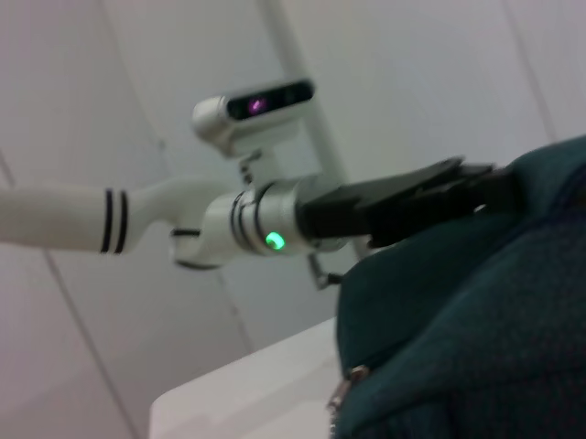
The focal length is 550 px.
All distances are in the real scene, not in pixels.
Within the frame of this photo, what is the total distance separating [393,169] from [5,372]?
1.001 metres

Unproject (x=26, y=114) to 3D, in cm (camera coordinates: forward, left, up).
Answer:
(127.1, 62.0, 24.3)

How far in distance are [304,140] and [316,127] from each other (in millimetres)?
46

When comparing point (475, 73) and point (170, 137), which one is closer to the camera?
point (475, 73)

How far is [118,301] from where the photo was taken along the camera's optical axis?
1.339m

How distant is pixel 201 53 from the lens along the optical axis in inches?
51.64

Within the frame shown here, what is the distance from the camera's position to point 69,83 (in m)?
1.288

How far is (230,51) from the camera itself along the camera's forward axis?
1.315 metres

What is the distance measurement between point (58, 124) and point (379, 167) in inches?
29.31

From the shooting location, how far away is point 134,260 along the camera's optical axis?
4.431ft

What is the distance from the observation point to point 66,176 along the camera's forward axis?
1.308m

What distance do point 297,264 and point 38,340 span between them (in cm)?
63.5

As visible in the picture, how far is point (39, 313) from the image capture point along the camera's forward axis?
4.282ft

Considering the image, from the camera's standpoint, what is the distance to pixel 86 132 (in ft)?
4.293

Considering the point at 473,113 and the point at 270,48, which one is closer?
the point at 473,113

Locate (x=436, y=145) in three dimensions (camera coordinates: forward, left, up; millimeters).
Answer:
(938, -231, 128)

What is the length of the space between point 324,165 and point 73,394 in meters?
0.822

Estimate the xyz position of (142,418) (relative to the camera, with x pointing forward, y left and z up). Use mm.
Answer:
(1375, 386, -485)

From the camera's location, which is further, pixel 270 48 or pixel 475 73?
pixel 270 48

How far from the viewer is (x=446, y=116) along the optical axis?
0.874 meters

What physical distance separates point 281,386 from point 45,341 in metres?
0.897
